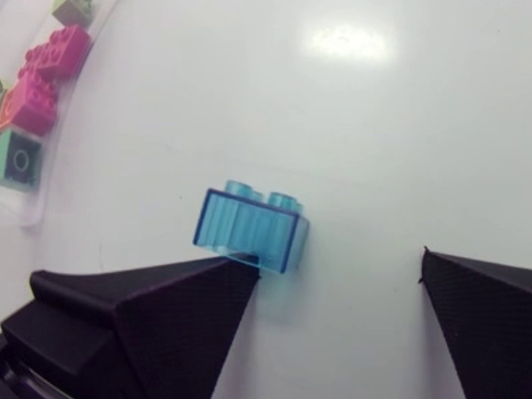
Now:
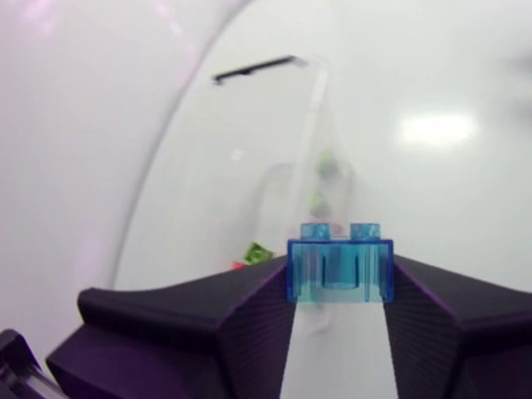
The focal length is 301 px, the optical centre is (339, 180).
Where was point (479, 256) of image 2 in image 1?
[328, 83]
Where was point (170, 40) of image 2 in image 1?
out of view
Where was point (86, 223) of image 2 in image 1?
out of view
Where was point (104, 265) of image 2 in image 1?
out of view
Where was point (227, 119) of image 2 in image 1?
out of view
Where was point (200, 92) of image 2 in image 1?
out of view
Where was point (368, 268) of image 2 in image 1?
moved
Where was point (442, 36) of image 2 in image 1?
out of view
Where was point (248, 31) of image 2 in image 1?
out of view
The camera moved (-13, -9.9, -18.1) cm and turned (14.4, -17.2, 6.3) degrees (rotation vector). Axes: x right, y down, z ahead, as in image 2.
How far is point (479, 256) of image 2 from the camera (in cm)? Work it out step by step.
Same point in image 1: (328, 83)
Lens distortion: too large to triangulate
Depth ≈ 31.2 cm
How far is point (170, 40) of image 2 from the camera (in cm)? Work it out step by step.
Same point in image 1: out of view, so can't triangulate
Depth ≈ 61.4 cm
